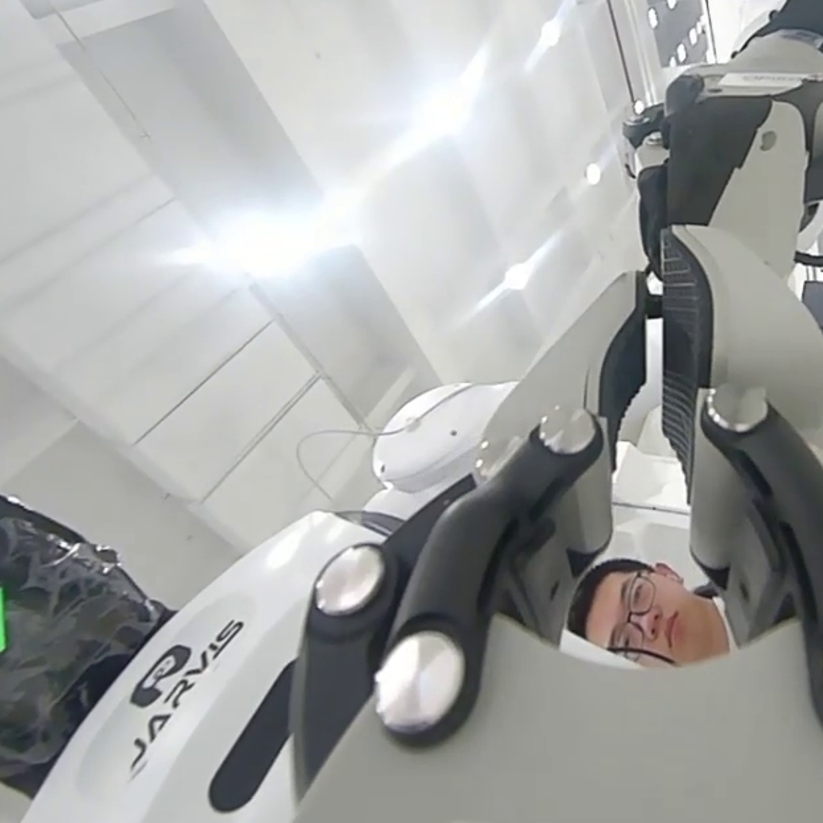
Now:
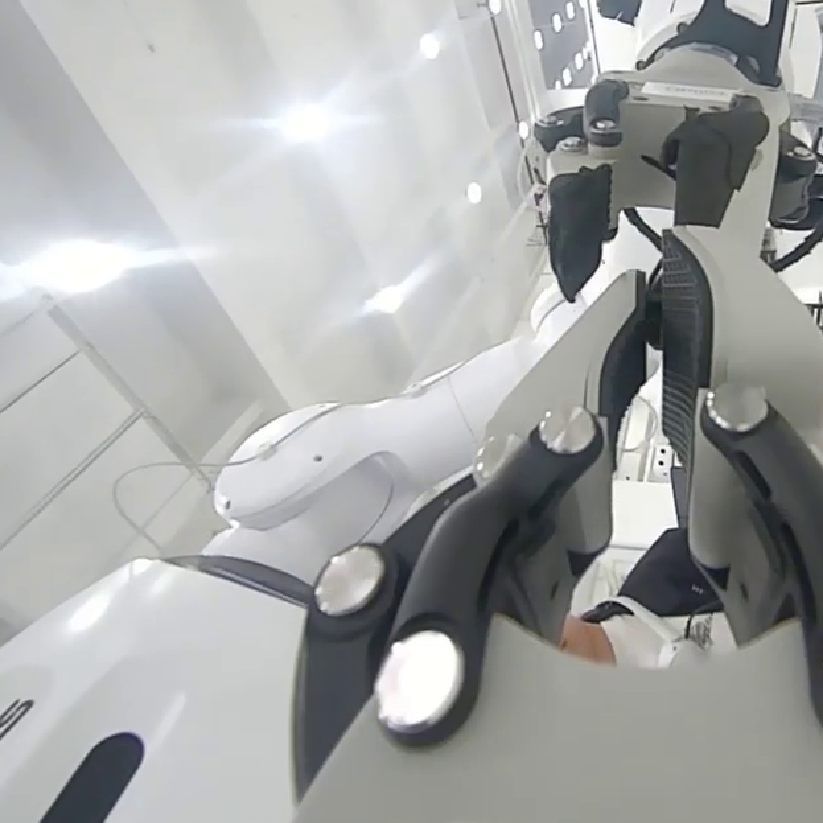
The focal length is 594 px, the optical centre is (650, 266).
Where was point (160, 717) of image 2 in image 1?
hidden
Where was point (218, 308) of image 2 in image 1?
[376, 284]
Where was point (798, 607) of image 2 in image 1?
on the gripper
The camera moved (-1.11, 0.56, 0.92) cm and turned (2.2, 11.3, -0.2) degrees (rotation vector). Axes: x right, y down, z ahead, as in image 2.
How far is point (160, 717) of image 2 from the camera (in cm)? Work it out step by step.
Same point in image 1: hidden, so can't triangulate
Depth by eye ≈ 30.3 cm
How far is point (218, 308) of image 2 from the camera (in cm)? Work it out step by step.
Same point in image 1: (376, 284)
Lens distortion: small
Corrected for the turn = (376, 284) rotated by (-2.2, -11.3, 0.2) degrees = (217, 309)
Shift in x = 217 − 218 = -1 px, too small to triangulate
Depth by eye ≈ 343.2 cm
